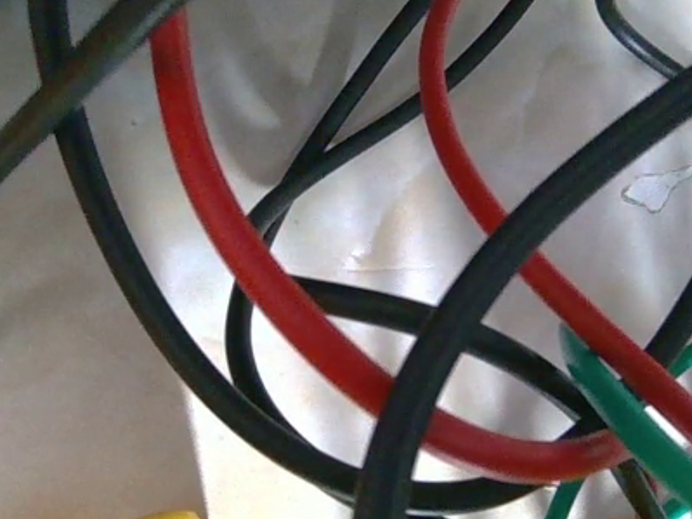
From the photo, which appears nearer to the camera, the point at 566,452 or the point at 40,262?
the point at 566,452

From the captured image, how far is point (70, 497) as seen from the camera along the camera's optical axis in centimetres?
9.2

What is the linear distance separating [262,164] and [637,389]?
0.064 m

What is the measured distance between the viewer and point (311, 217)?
0.351 feet

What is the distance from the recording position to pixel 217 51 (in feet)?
0.363

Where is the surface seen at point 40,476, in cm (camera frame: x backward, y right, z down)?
(-9.2, -4.1, 2.9)

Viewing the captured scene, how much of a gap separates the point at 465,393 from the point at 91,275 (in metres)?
0.058

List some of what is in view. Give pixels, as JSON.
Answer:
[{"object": "red cable", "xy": [264, 280]}, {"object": "black cable", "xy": [403, 471]}]

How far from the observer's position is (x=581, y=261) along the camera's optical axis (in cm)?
11.3

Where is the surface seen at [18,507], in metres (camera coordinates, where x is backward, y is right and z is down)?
(-0.091, -0.043, 0.033)

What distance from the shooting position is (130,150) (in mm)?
105

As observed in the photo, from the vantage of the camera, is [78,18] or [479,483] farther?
[78,18]

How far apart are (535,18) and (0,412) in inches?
4.19

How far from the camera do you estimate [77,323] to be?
0.320ft

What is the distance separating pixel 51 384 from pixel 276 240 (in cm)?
3.7

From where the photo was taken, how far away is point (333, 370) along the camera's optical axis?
60 millimetres

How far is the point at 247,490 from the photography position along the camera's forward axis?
0.314 feet
